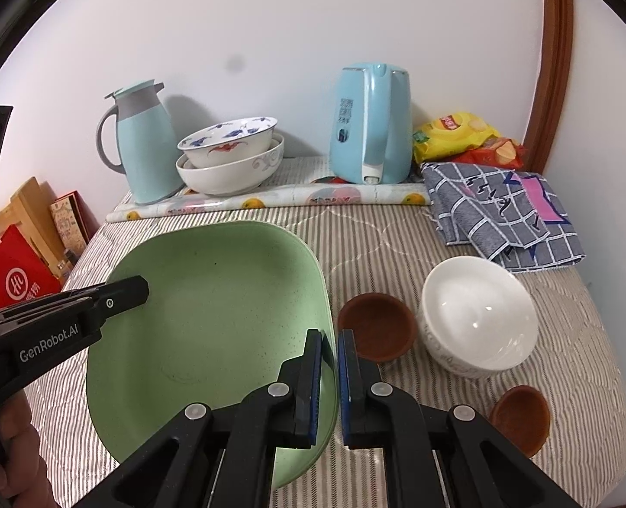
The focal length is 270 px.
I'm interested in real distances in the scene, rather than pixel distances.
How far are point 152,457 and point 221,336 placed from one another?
4.02 inches

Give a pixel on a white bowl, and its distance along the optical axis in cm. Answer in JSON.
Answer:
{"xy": [480, 312], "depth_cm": 22.8}

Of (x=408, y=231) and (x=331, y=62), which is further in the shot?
(x=331, y=62)

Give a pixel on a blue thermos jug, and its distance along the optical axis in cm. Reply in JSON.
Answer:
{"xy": [140, 144], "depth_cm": 37.9}

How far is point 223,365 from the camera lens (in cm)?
13.7

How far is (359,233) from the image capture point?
14.03 inches

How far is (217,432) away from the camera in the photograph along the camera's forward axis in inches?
2.38

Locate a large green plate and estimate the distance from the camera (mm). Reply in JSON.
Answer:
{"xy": [211, 321], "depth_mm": 150}

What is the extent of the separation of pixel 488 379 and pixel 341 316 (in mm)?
164

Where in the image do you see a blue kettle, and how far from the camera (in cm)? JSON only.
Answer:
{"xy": [369, 121], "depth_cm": 30.5}

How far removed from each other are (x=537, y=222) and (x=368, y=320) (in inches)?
12.54

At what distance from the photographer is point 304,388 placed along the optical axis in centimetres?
7.7

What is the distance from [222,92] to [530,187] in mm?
593

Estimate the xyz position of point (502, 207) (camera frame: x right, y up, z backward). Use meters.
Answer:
(0.281, 0.074, -0.321)

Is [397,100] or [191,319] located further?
[397,100]

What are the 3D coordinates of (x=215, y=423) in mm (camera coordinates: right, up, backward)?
(-30, -50, -64)

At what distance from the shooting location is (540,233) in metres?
0.29

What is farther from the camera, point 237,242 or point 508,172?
point 508,172

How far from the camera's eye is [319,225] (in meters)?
0.37

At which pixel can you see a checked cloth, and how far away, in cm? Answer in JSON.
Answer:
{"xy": [502, 208], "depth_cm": 32.1}

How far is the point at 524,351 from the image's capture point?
0.16m

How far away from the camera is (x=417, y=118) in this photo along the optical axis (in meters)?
0.48
